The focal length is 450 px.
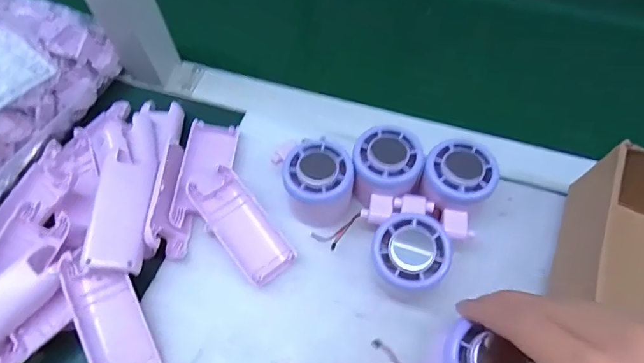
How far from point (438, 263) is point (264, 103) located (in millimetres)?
248

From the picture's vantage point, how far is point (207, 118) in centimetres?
44.1

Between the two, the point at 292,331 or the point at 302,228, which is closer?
the point at 292,331

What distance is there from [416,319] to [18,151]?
365mm

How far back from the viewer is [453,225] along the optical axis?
0.35 m

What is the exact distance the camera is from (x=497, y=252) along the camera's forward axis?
373 millimetres

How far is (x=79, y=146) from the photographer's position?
41.0 centimetres

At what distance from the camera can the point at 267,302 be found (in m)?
0.36

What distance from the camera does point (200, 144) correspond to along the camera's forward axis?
0.41 meters

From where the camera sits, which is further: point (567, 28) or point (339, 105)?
point (567, 28)

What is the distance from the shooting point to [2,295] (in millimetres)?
332

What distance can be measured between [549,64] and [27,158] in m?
0.80

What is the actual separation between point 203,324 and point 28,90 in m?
0.26

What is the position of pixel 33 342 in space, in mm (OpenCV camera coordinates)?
(-214, 120, 335)

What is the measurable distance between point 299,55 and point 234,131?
1.660 ft

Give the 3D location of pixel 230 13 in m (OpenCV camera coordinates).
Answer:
(-0.162, -0.299, 0.804)

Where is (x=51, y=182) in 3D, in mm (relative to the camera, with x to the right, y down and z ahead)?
(-228, 1, 381)

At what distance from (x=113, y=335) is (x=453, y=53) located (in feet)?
2.54

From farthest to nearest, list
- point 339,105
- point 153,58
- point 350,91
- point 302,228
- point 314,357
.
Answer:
1. point 350,91
2. point 339,105
3. point 153,58
4. point 302,228
5. point 314,357

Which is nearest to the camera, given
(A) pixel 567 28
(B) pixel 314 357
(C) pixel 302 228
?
(B) pixel 314 357

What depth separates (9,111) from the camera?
1.270 feet

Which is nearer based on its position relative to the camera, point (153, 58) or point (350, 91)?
point (153, 58)

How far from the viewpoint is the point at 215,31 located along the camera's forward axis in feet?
2.63
